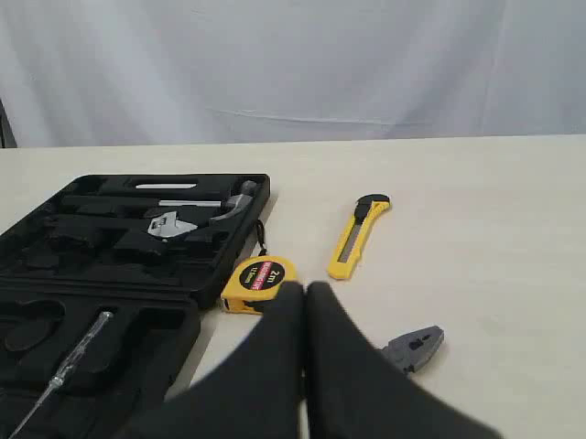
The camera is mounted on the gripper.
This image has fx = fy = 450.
1. Let me know the depth of the spot at (574, 162).
[a] 34.9 cm
[b] 54.0 cm
b
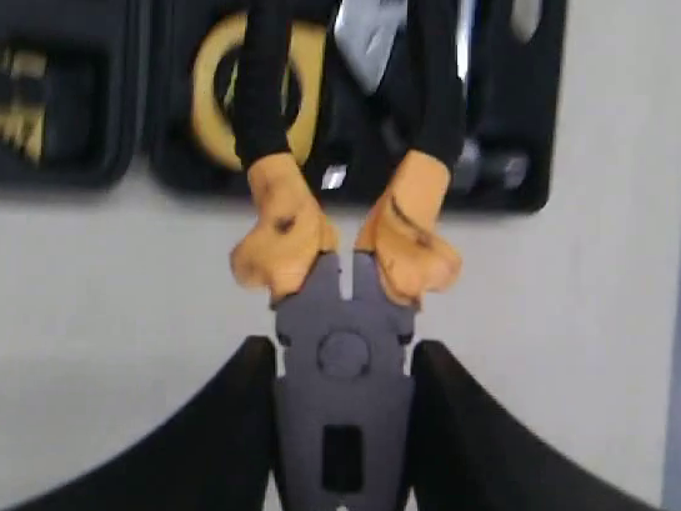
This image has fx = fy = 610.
2. Let me know the depth of the spot at (155, 492).
[a] 13.0 cm
[b] 51.6 cm
[c] 25.9 cm
[d] 6.5 cm
d
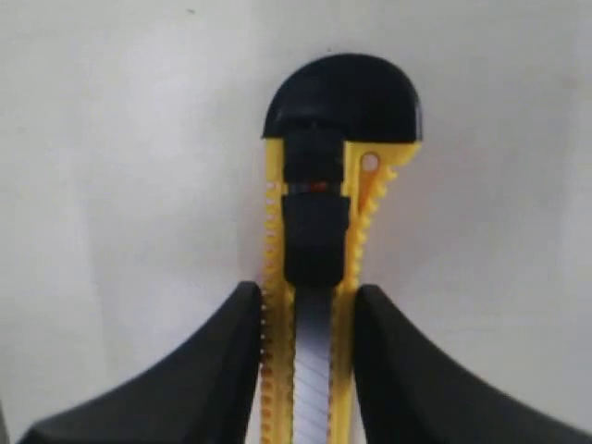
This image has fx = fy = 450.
3. Let me know the depth of the spot at (561, 360).
[a] 30.2 cm
[b] 6.4 cm
[c] 13.9 cm
[d] 65.5 cm
c
